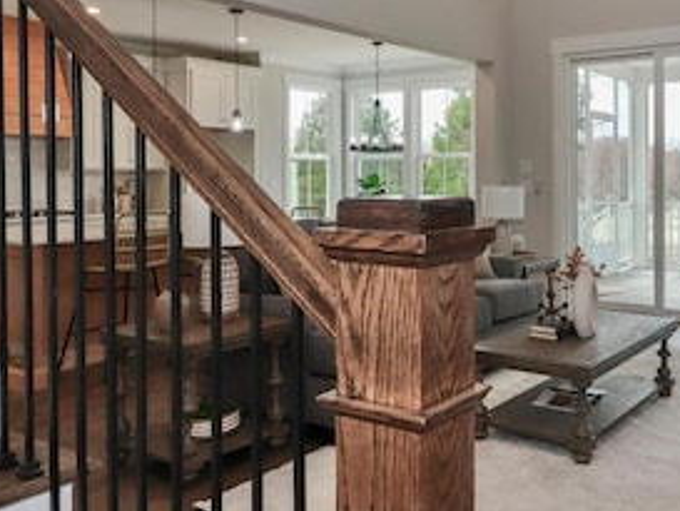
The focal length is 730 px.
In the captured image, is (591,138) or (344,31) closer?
(344,31)

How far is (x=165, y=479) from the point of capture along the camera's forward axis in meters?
3.37

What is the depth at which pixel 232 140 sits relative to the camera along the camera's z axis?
27.9 ft

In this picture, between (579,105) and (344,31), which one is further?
(579,105)

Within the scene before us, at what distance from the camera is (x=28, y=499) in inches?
58.0

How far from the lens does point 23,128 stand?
4.64 ft

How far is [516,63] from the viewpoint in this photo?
22.2 feet

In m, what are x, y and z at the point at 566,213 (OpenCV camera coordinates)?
(2.11, -0.40, 6.57)

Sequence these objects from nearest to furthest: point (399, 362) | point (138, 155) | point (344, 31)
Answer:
point (399, 362)
point (138, 155)
point (344, 31)

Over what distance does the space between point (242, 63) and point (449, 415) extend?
788cm

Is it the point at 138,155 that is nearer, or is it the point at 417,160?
the point at 138,155

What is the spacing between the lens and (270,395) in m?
3.81

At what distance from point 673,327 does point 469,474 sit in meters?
3.44

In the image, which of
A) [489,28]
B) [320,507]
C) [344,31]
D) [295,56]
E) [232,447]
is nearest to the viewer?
[320,507]

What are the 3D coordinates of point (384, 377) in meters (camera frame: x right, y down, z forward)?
(0.06, 0.13, 0.86)

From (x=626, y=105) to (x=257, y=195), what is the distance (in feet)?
20.2

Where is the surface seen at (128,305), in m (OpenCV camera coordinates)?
(-1.28, 0.28, 4.85)

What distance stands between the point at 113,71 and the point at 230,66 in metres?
7.23

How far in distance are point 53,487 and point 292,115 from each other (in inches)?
319

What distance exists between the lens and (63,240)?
550 centimetres

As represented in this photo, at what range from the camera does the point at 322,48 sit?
7789mm

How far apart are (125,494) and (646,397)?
252 centimetres

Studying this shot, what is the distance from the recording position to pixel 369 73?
9448 mm
